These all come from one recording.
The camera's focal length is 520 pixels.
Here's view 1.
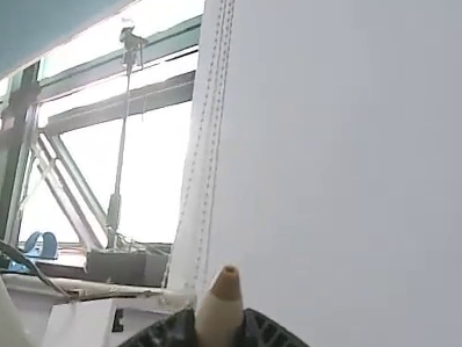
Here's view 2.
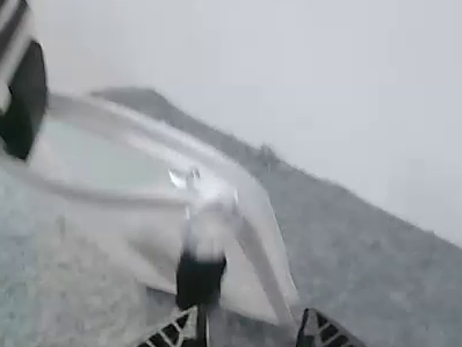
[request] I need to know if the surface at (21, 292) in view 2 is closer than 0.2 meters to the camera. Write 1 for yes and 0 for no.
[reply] 0
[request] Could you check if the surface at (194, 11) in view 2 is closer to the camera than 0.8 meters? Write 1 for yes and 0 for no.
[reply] 1
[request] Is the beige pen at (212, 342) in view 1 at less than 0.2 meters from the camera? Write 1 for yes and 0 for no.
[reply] 1
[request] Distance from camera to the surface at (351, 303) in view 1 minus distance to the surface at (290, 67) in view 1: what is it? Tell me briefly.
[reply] Around -0.150 meters, I think.
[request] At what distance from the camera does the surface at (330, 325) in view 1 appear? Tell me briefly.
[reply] Looks like 0.528 meters.
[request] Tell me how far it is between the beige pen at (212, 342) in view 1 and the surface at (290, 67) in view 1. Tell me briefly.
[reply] Looks like 0.580 meters.
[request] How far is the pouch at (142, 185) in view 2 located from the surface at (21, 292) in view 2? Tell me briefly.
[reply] Roughly 0.190 meters.
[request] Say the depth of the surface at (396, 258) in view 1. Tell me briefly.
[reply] Roughly 0.501 meters from the viewpoint.
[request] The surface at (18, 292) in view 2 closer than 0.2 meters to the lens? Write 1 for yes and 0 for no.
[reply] 0
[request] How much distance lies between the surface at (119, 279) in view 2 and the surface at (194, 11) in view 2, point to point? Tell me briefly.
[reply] Just about 0.319 meters.
